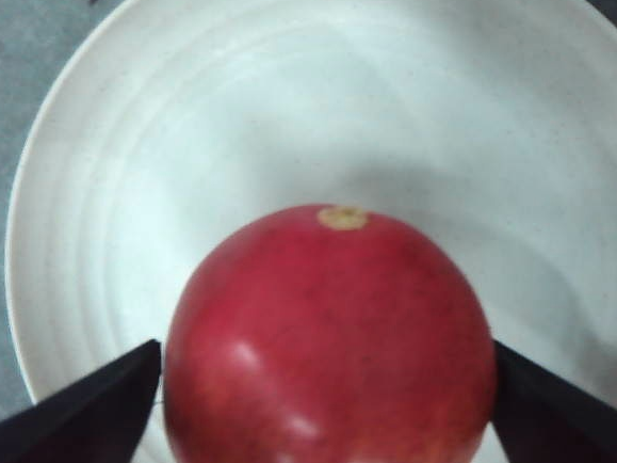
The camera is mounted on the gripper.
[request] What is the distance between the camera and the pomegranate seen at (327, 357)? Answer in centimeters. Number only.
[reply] 8.0
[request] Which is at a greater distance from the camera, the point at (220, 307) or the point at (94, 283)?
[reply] point at (94, 283)
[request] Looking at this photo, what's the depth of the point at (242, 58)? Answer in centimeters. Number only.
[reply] 15.2
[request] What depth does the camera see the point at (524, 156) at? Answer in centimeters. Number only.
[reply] 13.8
